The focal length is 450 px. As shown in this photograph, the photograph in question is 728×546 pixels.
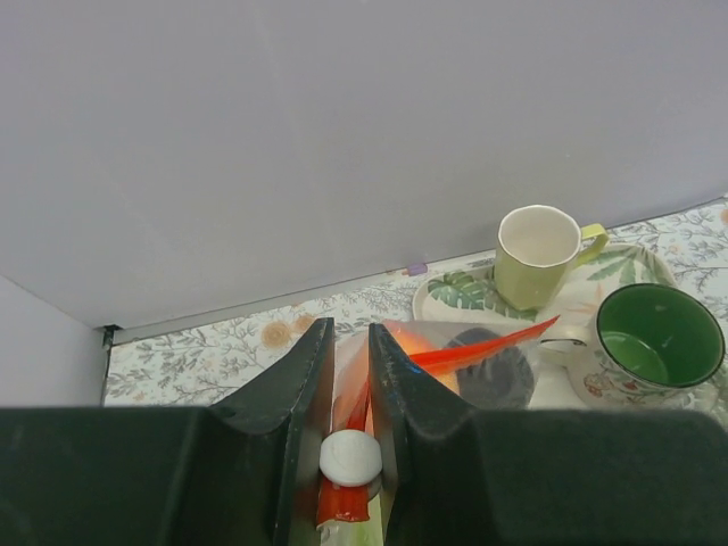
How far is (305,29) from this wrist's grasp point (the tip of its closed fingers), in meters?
0.286

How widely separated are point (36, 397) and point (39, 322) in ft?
0.301

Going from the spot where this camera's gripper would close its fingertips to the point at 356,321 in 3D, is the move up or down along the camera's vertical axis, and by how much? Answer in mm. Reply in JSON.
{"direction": "down", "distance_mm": 39}

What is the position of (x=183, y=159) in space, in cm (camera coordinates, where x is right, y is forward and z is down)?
(-16.3, 42.3, -11.2)

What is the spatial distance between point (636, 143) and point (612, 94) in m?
0.091

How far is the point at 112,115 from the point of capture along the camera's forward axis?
37.4cm

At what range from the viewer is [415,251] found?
59.8 centimetres

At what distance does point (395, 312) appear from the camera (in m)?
0.574

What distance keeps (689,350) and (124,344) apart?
0.665 meters

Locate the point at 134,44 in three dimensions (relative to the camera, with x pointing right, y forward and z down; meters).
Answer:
(-0.166, 0.331, -0.174)

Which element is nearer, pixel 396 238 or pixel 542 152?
pixel 542 152

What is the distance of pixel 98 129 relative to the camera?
15.06 inches

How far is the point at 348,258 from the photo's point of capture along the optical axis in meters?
0.590

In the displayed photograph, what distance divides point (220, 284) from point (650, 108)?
21.12 inches

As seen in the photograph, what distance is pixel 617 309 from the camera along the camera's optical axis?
430 mm

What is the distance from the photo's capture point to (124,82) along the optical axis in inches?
13.90

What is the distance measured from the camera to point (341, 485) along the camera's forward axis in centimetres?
9.7

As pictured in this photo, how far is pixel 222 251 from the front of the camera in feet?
1.780

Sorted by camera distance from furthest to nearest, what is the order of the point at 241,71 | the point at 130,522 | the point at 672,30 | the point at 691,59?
the point at 691,59 > the point at 672,30 > the point at 241,71 > the point at 130,522

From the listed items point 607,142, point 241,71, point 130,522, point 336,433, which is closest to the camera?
point 130,522

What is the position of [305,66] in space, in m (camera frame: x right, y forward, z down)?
(-0.041, 0.365, -0.173)

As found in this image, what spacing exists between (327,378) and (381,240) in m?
0.465

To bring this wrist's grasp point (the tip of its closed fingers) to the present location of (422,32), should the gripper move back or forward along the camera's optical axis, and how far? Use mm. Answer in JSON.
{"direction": "forward", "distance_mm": 207}

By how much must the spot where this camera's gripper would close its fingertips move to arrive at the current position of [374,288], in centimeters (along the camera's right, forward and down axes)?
(2.8, 44.8, -0.3)

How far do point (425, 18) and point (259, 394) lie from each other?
0.354 meters

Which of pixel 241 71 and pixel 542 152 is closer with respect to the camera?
pixel 241 71

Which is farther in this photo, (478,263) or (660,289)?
(478,263)
